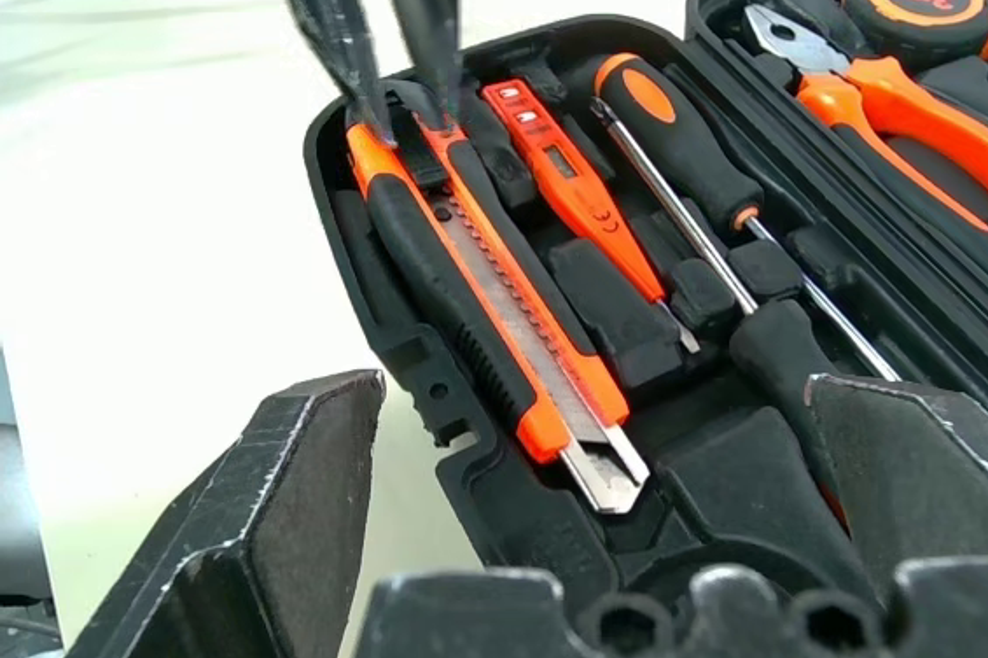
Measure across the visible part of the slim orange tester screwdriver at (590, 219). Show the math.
Actual span ≈ 1.6 cm
Opposite edges: (574, 230), (615, 203)
Span in the image = √((615 − 574)² + (230 − 203)²) = 49 px
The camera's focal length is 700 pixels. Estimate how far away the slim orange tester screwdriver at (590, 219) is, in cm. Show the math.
Depth = focal length × actual span ÷ span in the image = 700 × 1.6 ÷ 49 = 22.9 cm
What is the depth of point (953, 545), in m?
0.069
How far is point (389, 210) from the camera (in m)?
0.198
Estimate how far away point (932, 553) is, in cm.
7.3
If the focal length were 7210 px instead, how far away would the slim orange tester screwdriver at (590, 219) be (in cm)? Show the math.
Depth = focal length × actual span ÷ span in the image = 7210 × 1.6 ÷ 49 = 235.4 cm
